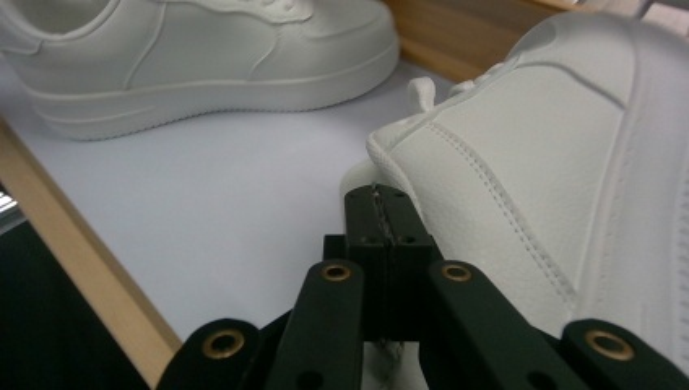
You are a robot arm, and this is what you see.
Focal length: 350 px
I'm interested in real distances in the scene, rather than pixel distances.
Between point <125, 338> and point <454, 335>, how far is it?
I get 0.174 metres.
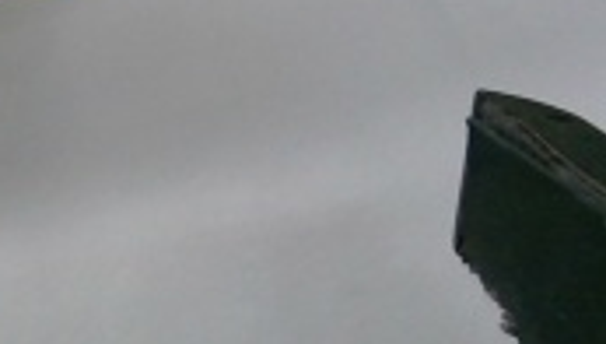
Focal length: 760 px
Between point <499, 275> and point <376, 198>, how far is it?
I get 0.083 metres.
